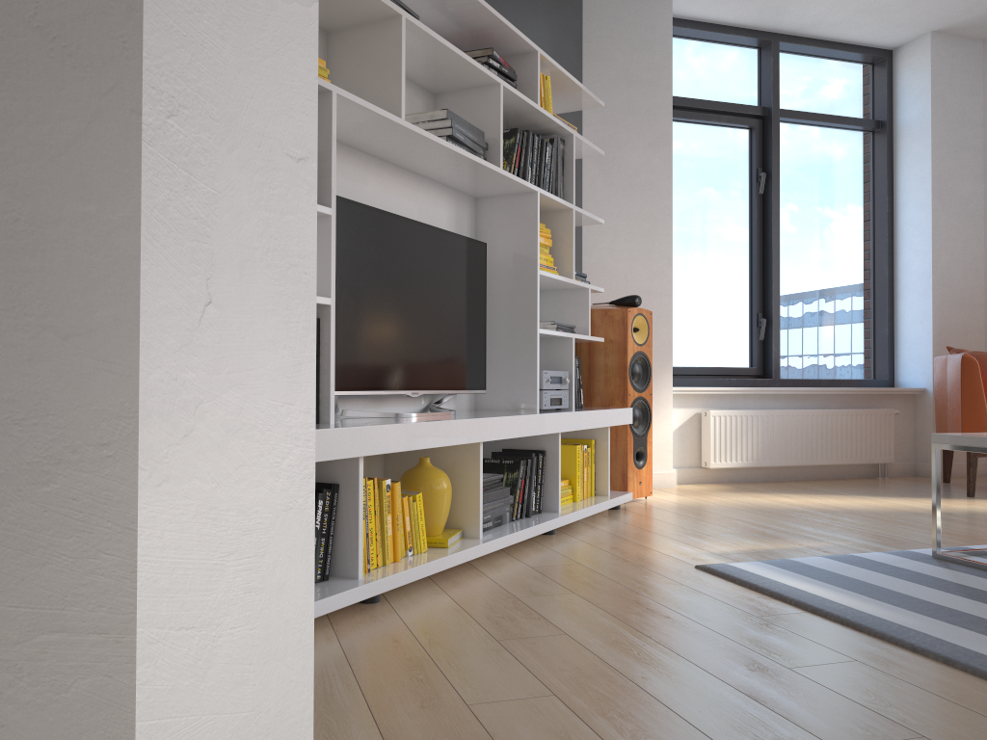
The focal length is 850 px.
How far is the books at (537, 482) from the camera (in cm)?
356.9
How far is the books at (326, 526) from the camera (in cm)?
237.2
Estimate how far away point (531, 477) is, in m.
3.57
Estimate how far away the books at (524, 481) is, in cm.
348.0
